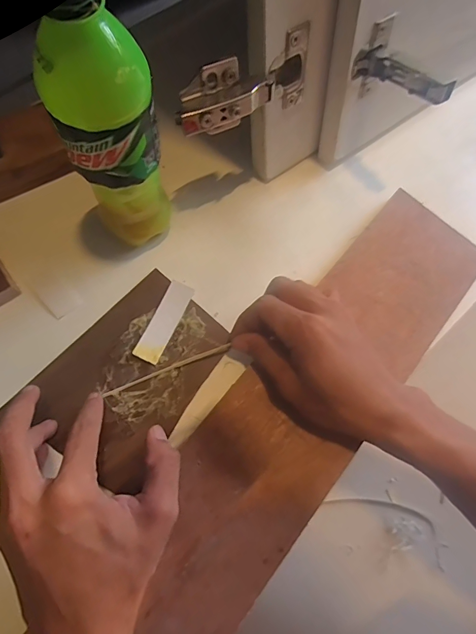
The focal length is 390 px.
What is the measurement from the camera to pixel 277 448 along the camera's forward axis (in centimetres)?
30.9

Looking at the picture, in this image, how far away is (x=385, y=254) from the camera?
1.193 feet

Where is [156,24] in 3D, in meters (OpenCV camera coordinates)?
(-0.110, -0.395, 0.525)

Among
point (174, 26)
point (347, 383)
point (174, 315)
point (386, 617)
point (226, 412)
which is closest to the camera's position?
point (347, 383)

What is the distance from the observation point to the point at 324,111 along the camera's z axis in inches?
14.33

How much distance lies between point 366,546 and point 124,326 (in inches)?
13.43

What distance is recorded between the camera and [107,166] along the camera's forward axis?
251 mm

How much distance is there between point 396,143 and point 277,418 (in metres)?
0.33

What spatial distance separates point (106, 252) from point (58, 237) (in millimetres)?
46

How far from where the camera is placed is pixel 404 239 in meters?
0.37

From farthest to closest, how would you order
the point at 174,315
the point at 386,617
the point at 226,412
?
the point at 386,617
the point at 174,315
the point at 226,412

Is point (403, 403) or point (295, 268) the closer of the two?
point (403, 403)

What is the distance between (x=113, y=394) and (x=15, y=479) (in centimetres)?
10.4

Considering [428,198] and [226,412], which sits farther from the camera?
[428,198]

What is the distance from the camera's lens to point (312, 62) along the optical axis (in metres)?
0.32

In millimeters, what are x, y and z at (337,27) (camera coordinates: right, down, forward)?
(78, -227, 304)

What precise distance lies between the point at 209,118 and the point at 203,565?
32.6 centimetres

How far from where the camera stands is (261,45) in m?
0.28

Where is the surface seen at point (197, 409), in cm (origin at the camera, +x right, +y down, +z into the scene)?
(-3.3, 7.5, 31.7)

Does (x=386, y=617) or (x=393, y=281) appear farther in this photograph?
(x=386, y=617)

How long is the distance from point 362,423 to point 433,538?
26.3 centimetres

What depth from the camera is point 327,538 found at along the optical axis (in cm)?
42.0

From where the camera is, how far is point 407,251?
0.36m
